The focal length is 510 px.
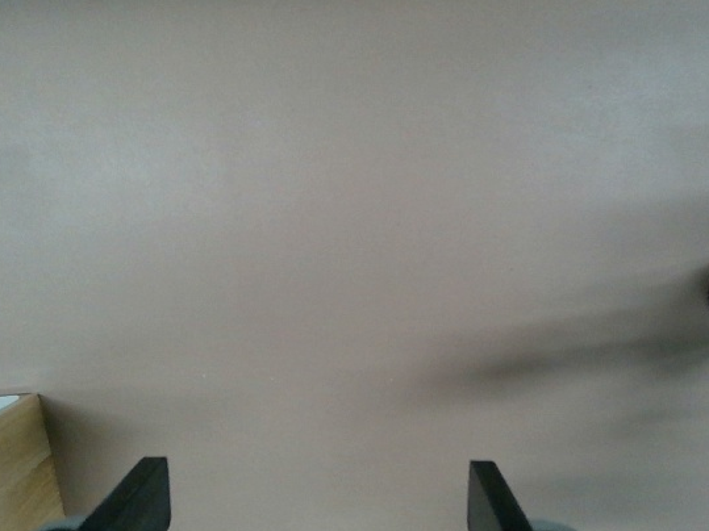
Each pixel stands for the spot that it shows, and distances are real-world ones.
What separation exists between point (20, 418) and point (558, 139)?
25.32 inches

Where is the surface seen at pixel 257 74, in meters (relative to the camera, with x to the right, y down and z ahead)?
(-0.099, -0.194, 0.524)

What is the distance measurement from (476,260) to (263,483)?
1.158 ft

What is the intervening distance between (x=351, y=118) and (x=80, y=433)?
18.49 inches

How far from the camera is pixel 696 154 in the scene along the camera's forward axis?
0.526 m

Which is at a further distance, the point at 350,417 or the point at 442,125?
the point at 350,417

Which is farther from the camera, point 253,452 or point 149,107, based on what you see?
point 253,452

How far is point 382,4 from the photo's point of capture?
1.685 feet

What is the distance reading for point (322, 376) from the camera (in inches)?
22.24

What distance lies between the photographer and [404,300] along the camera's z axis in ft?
1.810

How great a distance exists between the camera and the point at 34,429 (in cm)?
56.2

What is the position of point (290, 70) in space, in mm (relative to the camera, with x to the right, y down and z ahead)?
(-65, -198, 523)

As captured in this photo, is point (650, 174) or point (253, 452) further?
point (253, 452)

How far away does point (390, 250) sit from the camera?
1.788ft

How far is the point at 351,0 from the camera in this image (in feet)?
1.685

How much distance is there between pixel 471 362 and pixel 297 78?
35.3cm

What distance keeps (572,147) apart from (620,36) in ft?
0.382

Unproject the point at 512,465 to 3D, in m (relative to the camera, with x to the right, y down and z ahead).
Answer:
(0.182, 0.231, 0.574)

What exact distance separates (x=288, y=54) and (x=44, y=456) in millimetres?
523

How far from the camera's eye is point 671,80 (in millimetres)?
518

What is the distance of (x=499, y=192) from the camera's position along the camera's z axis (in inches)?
21.07
